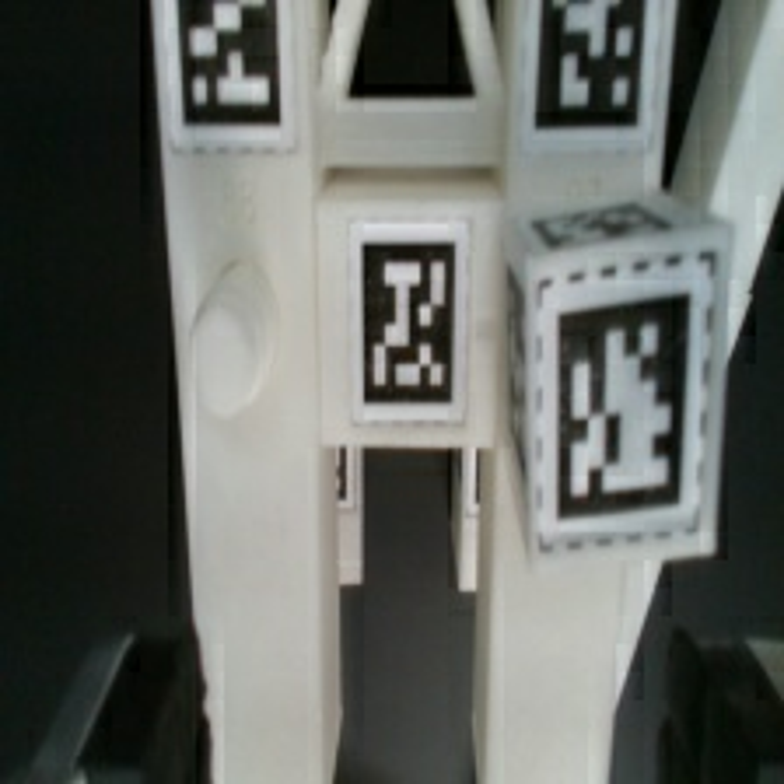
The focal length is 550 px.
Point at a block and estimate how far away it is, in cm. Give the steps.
Location: (229, 75)
Edges: (169, 75), (292, 75)
Size in pixels = 292 - 169 = 123 px
Actual size: about 2.6 cm
Distance = focal length * actual size / size in pixels = 550 * 2.6 / 123 = 11.6 cm
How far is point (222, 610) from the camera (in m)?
0.134
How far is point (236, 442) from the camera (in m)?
0.127
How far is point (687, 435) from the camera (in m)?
0.093
